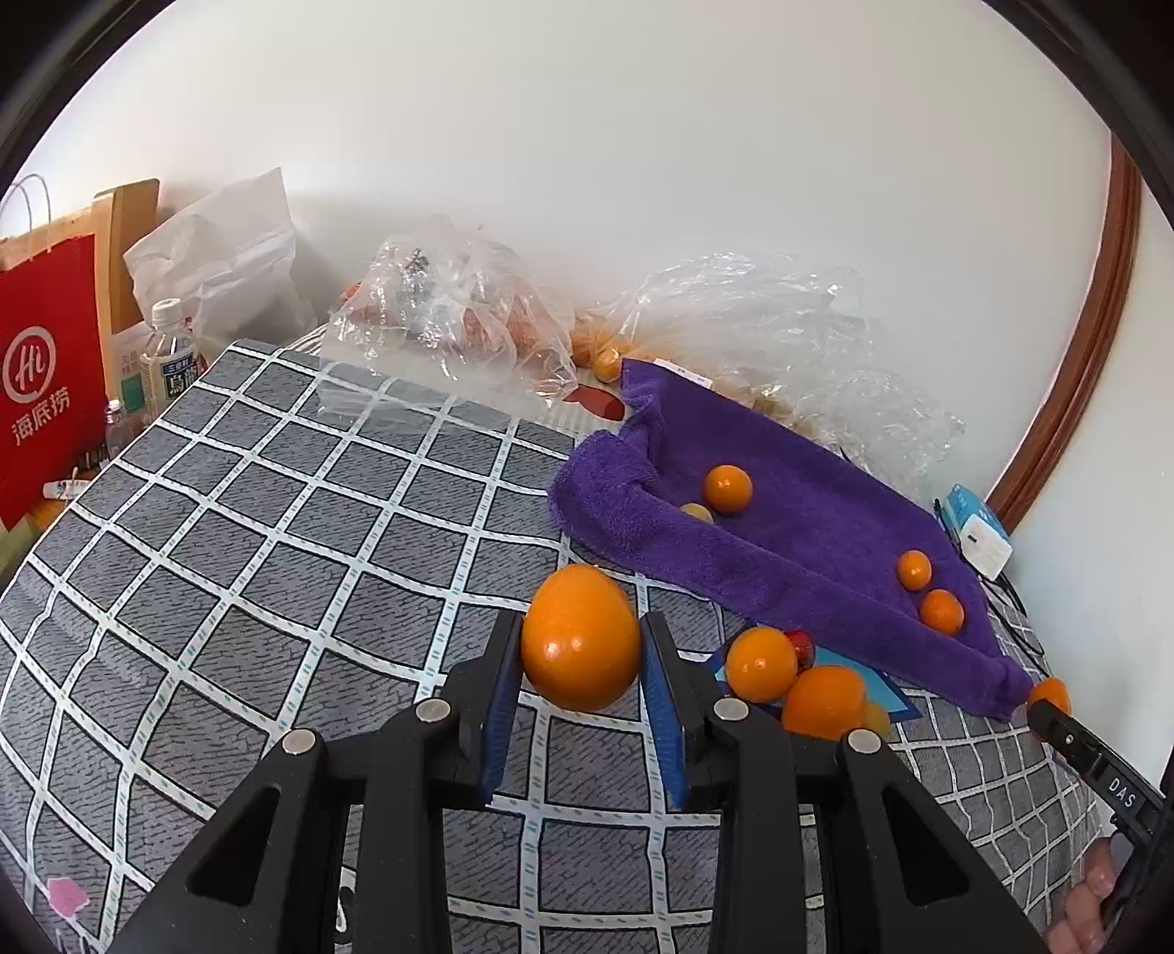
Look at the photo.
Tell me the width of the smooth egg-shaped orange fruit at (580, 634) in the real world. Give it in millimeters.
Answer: 29 millimeters.
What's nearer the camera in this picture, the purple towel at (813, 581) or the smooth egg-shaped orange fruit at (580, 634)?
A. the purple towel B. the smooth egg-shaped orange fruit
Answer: B. the smooth egg-shaped orange fruit
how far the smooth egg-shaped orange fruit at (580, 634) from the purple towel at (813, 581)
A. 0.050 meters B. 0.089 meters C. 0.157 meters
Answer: C. 0.157 meters
